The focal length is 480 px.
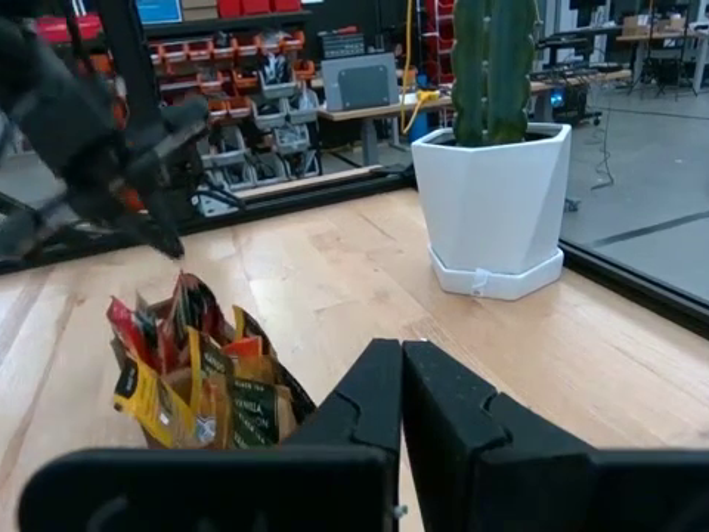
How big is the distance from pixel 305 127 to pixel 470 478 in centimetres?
229.6

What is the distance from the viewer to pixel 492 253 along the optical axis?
432mm

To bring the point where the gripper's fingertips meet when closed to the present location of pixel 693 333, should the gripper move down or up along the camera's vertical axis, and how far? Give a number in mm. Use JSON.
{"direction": "down", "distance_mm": 33}

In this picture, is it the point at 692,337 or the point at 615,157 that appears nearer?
the point at 692,337

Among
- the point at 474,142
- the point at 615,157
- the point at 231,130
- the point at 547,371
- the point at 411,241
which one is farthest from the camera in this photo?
the point at 615,157

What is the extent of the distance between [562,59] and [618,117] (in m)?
1.655

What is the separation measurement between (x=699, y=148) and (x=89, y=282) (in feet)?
15.583

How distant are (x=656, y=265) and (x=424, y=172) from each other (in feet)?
7.465

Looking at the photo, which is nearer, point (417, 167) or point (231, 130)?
point (417, 167)

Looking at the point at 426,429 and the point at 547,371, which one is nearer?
the point at 426,429

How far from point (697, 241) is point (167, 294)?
275.3 centimetres

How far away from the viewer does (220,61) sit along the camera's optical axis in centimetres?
209.6

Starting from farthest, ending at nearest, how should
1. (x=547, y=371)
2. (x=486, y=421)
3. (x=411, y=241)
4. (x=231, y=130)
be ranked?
(x=231, y=130) → (x=411, y=241) → (x=547, y=371) → (x=486, y=421)

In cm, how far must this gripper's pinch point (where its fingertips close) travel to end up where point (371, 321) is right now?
32.8

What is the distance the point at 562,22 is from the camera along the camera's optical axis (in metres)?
4.316

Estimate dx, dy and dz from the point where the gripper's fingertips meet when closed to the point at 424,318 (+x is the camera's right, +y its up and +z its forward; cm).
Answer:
(5.3, -2.8, 32.1)

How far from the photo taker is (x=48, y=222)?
34.2cm

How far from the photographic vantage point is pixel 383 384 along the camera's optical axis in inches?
3.04

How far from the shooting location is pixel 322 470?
0.115ft

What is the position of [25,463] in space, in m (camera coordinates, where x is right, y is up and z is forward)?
(-0.219, -0.131, 0.314)

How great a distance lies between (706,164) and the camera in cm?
356.6

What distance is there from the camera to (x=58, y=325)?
48.6 centimetres

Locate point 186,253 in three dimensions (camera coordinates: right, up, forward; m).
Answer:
(-0.223, 0.016, 0.634)

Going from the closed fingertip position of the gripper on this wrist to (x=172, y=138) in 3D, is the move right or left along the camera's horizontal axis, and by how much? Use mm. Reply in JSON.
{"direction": "left", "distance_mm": 153}

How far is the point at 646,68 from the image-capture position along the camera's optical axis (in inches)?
179.65

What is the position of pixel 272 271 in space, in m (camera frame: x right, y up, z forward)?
(-0.095, -0.006, 0.554)

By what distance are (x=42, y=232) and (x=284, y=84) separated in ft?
6.540
